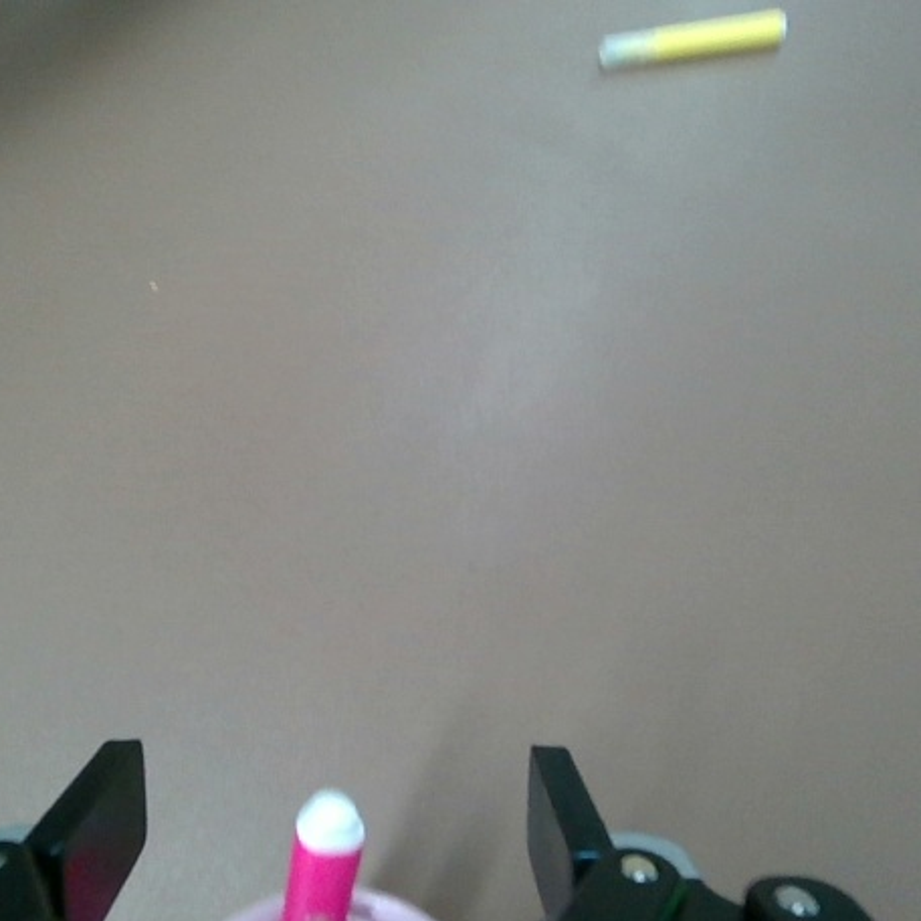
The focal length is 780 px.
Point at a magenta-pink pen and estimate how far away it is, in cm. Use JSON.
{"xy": [322, 863], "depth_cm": 18.2}
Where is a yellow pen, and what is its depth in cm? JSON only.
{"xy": [748, 31], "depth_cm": 53.0}
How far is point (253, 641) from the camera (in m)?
0.33
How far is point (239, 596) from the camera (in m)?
0.34
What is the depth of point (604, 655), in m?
0.33
